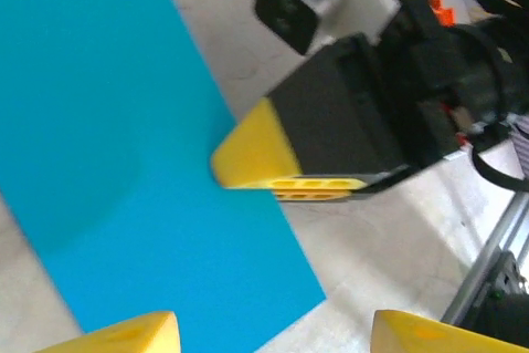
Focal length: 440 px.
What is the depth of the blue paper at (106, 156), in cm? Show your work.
Real size ≈ 9.7 cm
Endpoints: (10, 208), (220, 97)
Apparent size = √((220 − 10)² + (208 − 97)²) = 238 px
Depth = focal length × real size / apparent size = 440 × 9.7 / 238 = 17.9 cm
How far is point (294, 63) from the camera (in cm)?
29.3
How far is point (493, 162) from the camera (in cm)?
53.5
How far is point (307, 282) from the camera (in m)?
0.20
